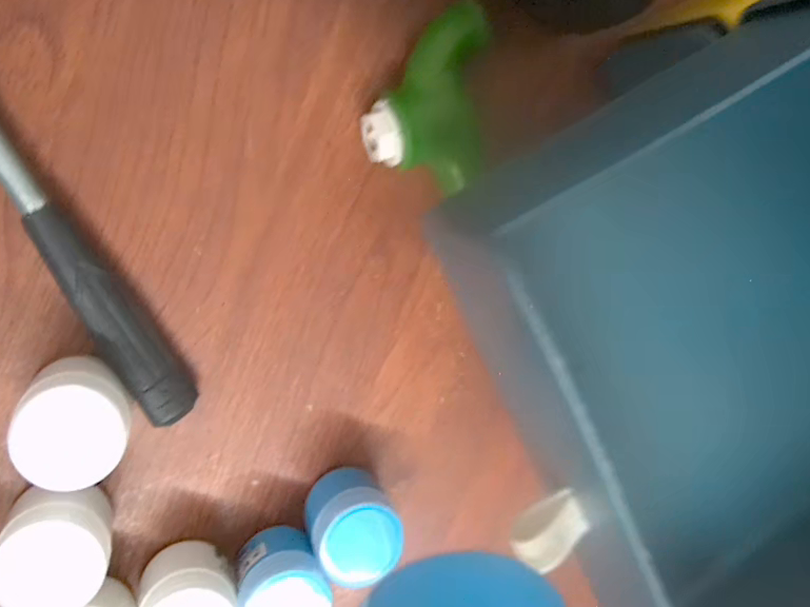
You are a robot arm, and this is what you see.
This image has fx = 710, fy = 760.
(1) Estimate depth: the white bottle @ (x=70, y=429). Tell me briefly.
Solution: The white bottle @ (x=70, y=429) sits about 8.9 in away.
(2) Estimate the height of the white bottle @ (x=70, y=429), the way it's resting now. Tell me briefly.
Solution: Its top is 1.4 in up.
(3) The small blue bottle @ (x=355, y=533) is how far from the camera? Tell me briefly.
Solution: I'd say 10.6 in.
